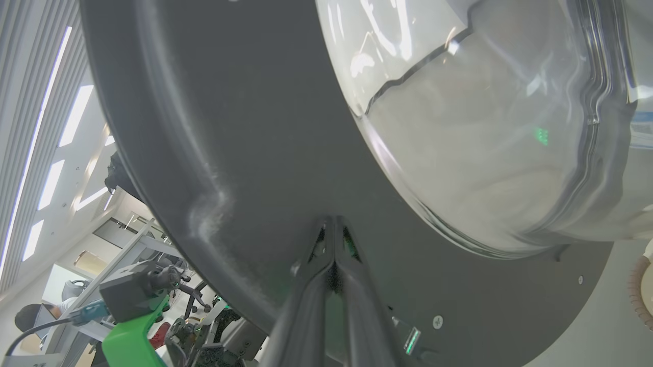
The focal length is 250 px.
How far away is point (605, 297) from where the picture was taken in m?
0.412

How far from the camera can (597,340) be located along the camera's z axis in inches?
15.17

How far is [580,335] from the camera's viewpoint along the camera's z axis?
40.7 centimetres
